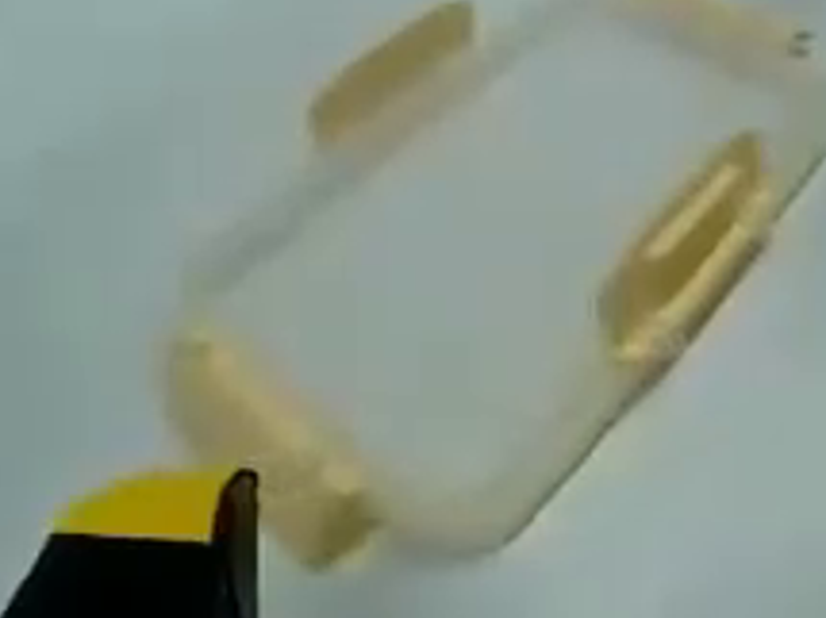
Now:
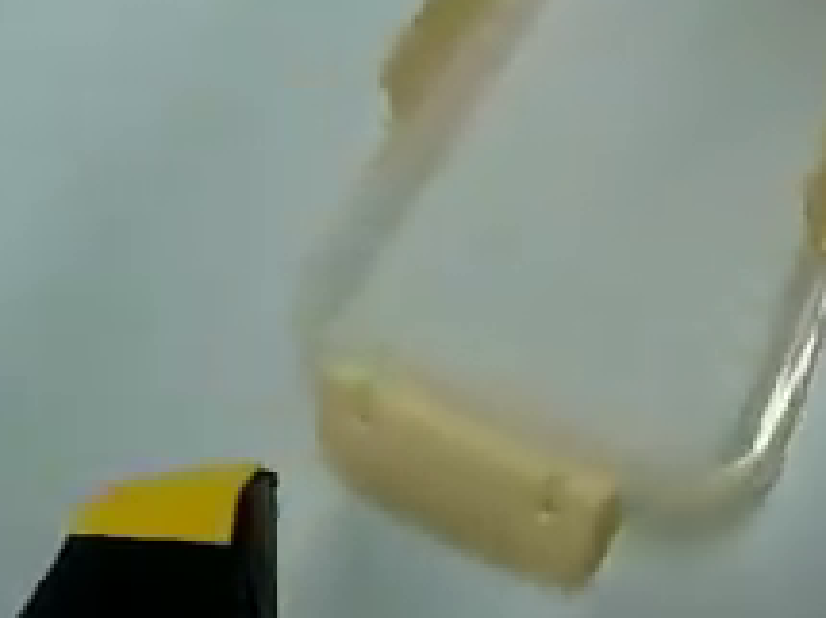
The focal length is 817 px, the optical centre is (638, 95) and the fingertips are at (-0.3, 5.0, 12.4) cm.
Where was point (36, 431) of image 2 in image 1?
out of view
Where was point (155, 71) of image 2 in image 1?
[155, 60]
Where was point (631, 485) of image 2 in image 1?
[391, 502]
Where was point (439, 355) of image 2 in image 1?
[280, 352]
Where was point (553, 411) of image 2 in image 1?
[348, 420]
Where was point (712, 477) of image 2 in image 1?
[462, 519]
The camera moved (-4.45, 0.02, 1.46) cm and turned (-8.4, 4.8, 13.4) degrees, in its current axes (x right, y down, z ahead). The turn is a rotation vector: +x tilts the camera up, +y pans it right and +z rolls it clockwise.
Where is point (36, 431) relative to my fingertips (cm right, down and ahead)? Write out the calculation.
Same point in image 1: out of view, so can't triangulate
Estimated depth: about 15.6 cm
Right of the camera: about -15.7 cm
Down from the camera: about 8.8 cm
Offset = (right, down, depth) - fingertips = (-15.7, 8.8, 15.6) - (-0.3, 5.0, 12.4) = (-15.4, 3.8, 3.2) cm
Between the fingers? no
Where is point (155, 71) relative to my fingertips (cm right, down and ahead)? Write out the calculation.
Same point in image 1: (155, 60)
Lens distortion: too large to triangulate
Estimated depth: about 23.5 cm
Right of the camera: about -15.9 cm
Down from the camera: about -0.8 cm
Offset = (right, down, depth) - fingertips = (-15.9, -0.8, 23.5) - (-0.3, 5.0, 12.4) = (-15.6, -5.8, 11.1) cm
Between the fingers? no
